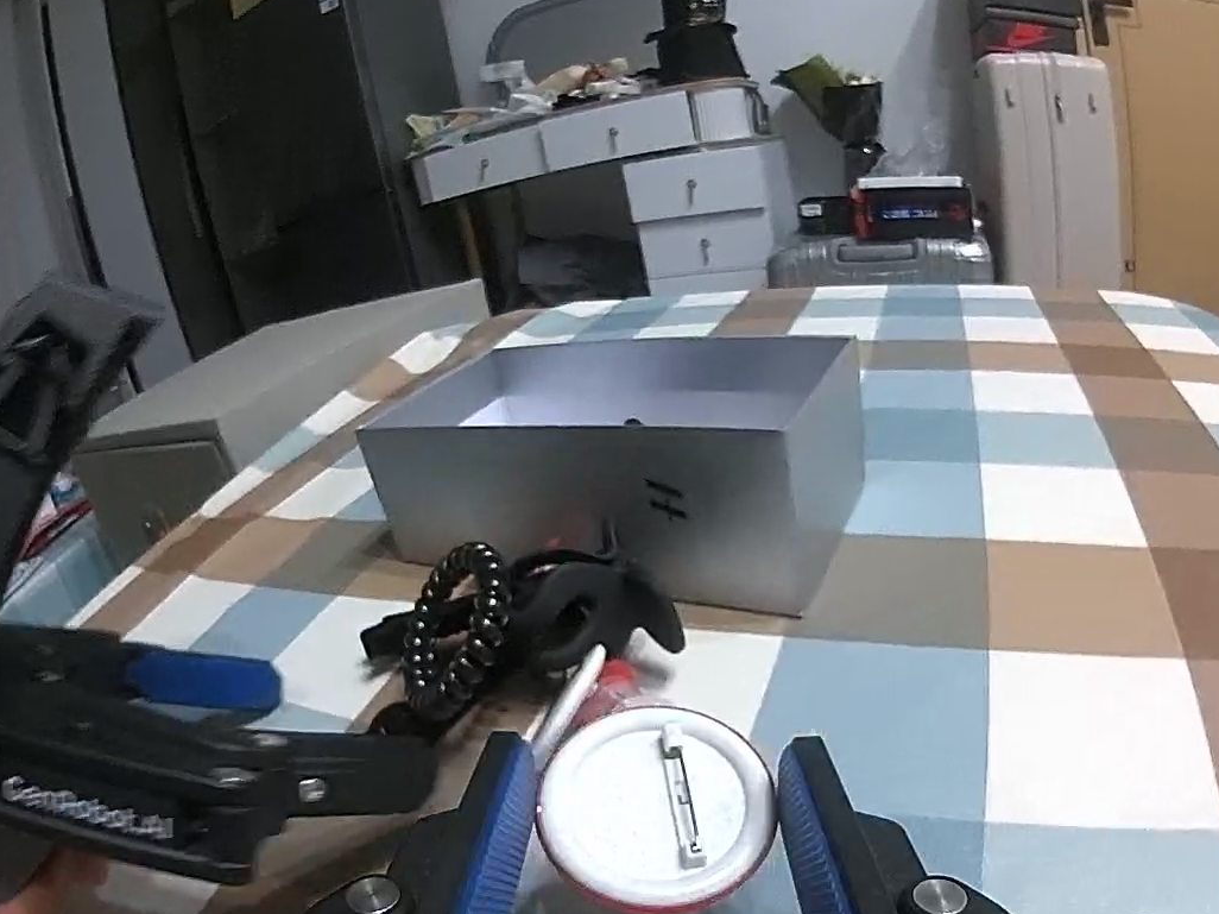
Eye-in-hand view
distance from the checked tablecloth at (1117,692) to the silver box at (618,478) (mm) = 165
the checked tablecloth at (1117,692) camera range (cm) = 17.4
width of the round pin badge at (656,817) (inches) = 1.6
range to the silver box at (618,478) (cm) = 23.1
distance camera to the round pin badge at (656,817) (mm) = 118
